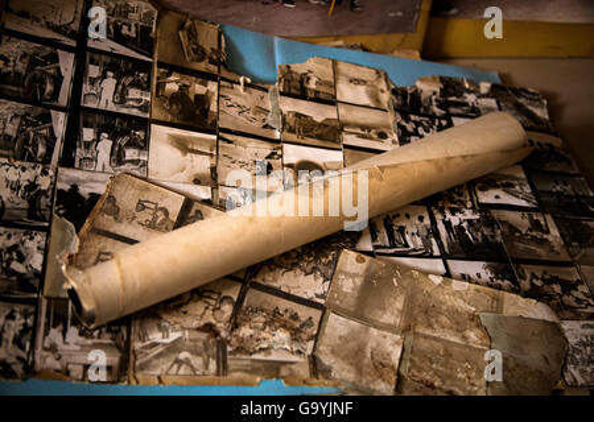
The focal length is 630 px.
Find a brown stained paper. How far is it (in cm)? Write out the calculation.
Pixel: (264, 231)
Edge pixels: (74, 302), (522, 132)
Size in the image = sqrt((522 - 74)^2 + (302 - 132)^2) = 479 px
Real size ≈ 42.0 cm
Distance from the camera = focal length * real size / size in the image = 630 * 42.0 / 479 = 55.2 cm
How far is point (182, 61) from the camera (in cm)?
69.6
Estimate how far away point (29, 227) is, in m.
0.539
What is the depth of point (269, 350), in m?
0.541
